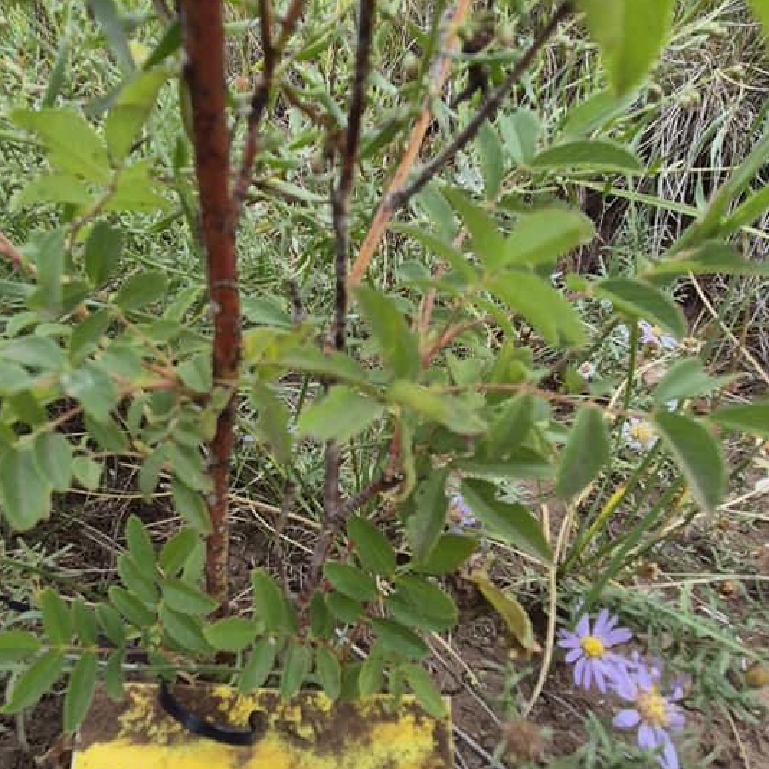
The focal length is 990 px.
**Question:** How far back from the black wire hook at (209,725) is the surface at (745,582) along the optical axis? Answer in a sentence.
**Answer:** Depth difference is 0.088 metres.

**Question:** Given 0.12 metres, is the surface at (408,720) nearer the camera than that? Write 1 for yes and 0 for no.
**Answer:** 0

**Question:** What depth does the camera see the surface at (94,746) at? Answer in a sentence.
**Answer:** That's 0.261 metres.

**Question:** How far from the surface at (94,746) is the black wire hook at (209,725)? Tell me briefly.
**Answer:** Approximately 0.031 metres.

